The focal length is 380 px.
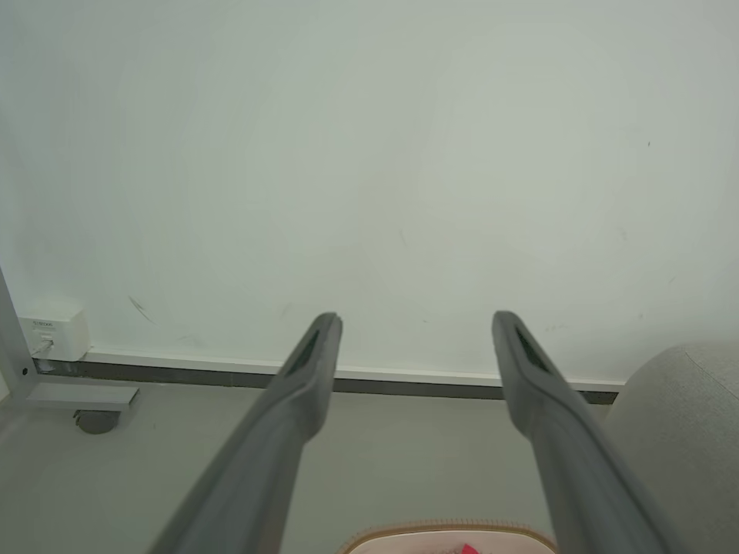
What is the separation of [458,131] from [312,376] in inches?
23.73

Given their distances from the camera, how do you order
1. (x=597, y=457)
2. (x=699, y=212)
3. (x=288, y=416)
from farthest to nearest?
(x=699, y=212)
(x=288, y=416)
(x=597, y=457)

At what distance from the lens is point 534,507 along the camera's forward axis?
612mm

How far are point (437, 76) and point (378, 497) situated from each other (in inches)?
27.11

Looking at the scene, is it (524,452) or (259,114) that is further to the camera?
(524,452)

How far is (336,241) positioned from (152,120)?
333mm

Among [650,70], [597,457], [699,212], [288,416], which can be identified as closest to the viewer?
[597,457]

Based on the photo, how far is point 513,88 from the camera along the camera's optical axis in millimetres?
579

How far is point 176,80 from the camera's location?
0.580 meters

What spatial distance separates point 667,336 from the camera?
0.785m

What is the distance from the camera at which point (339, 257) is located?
698mm

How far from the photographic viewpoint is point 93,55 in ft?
1.859

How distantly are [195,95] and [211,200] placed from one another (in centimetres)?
15.8

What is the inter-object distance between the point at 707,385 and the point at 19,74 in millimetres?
1083

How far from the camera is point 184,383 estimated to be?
2.634 ft

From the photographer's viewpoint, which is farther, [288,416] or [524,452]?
[524,452]

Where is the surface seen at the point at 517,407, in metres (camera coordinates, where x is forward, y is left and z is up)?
(0.083, -0.034, -0.030)

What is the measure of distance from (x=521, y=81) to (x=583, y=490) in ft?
2.146

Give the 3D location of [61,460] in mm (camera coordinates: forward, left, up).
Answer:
(626, 502, -300)

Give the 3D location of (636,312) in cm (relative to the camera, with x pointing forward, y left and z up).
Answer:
(75.6, -58.2, -7.7)

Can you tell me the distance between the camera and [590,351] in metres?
0.800

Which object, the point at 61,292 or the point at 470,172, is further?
the point at 61,292

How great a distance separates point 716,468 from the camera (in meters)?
0.407
